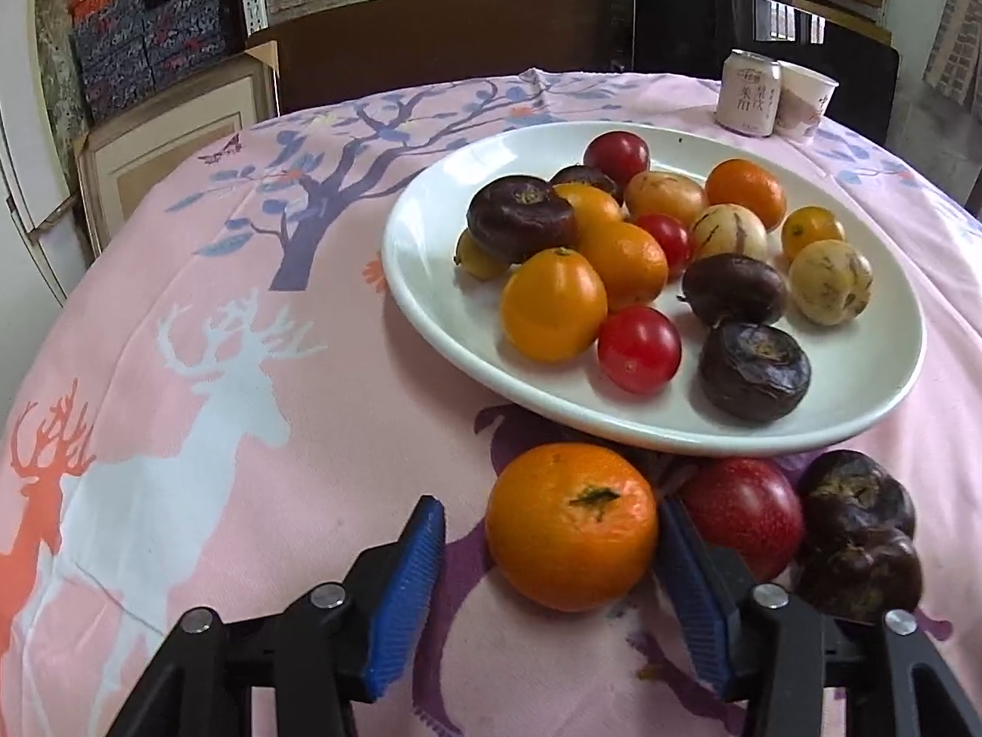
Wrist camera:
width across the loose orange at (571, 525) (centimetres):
4.2
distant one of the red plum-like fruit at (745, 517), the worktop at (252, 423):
worktop
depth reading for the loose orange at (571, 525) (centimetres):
10.1
